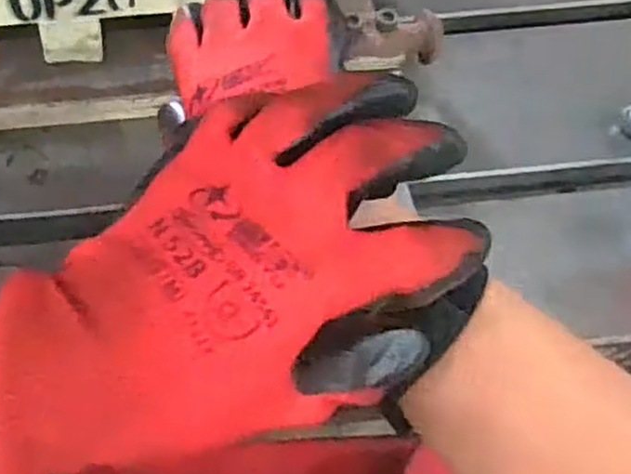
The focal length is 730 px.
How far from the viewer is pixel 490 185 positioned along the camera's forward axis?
2.132 ft

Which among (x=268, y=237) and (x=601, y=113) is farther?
(x=601, y=113)

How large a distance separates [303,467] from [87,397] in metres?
0.414

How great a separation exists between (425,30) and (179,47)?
31.9 cm

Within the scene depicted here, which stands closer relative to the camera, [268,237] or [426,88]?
[268,237]

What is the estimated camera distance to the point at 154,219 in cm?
23.8

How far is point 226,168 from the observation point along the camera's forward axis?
243 millimetres

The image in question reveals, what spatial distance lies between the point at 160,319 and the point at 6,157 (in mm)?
429

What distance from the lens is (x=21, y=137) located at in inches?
22.90

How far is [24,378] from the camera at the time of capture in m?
0.211

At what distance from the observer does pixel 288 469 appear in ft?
1.984

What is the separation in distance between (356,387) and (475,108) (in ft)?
1.492

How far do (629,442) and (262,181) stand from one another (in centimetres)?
15.1

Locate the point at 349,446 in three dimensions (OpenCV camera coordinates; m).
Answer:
(0.019, 0.154, 0.617)

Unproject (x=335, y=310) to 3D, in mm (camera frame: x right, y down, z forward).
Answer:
(4, 21, 235)

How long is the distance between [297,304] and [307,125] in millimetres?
62

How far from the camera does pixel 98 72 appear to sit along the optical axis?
1.938ft

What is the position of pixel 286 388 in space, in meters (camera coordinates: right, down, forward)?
(-0.011, 0.045, 0.238)

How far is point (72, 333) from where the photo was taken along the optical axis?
21.8 cm

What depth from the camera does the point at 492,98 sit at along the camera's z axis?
0.686 metres
